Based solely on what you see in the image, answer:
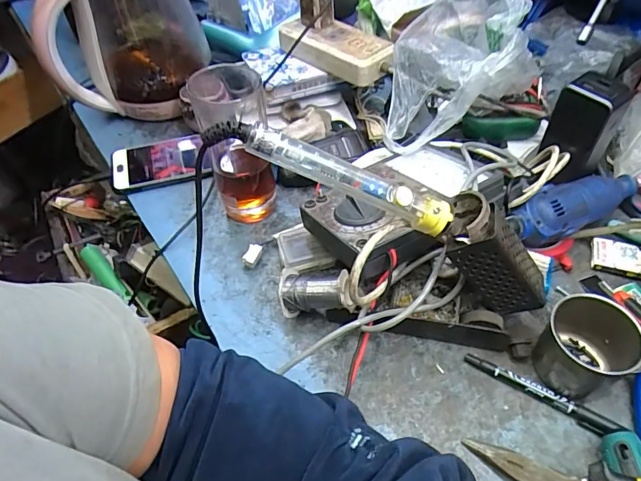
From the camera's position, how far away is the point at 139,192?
0.530 metres

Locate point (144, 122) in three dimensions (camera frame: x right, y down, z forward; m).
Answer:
(-0.233, -0.157, 0.621)

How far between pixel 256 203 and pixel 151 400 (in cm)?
26.7

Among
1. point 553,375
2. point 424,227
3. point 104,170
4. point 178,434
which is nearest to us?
point 178,434

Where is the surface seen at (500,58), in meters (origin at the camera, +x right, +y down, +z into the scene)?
(0.164, -0.166, 0.397)

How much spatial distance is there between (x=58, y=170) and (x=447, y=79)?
48.61 inches

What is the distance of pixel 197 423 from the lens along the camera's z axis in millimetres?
283

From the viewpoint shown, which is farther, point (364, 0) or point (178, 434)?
point (364, 0)

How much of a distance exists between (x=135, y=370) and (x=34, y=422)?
57mm

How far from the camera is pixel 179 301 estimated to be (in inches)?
21.33

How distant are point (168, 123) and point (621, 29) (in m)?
0.602

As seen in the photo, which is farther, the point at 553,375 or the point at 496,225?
the point at 553,375

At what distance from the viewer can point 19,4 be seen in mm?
830

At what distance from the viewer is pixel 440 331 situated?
0.394 meters

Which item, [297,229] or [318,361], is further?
[297,229]

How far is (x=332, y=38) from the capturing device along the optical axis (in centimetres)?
54.4

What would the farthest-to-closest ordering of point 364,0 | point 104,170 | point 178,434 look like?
point 364,0 > point 104,170 > point 178,434

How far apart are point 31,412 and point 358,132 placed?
0.427 metres

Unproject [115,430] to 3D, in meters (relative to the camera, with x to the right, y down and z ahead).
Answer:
(-0.110, 0.103, 0.253)

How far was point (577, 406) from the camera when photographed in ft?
1.133

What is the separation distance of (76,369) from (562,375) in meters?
0.330

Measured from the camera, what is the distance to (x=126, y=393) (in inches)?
10.18

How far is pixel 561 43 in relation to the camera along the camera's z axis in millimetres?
573
